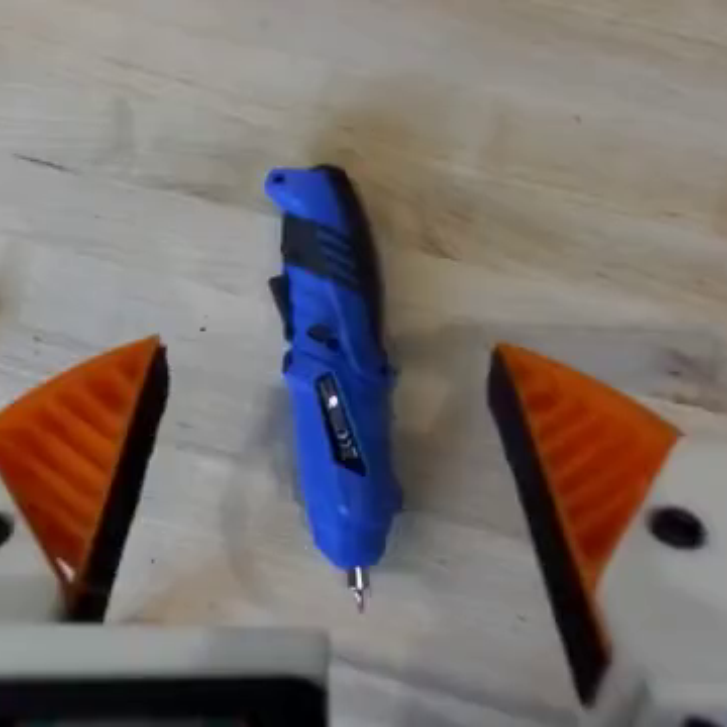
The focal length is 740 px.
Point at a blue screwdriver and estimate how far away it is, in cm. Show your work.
Position in the image: (338, 372)
Edge pixels: (308, 168), (369, 586)
Span in pixels = sqrt((369 - 308)^2 + (586 - 168)^2) = 422 px
Real span ≈ 21.7 cm
Distance = focal length * real span / span in pixels = 740 * 21.7 / 422 = 38.1 cm
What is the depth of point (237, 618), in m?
0.399
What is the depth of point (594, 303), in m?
0.395
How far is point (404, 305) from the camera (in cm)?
40.1
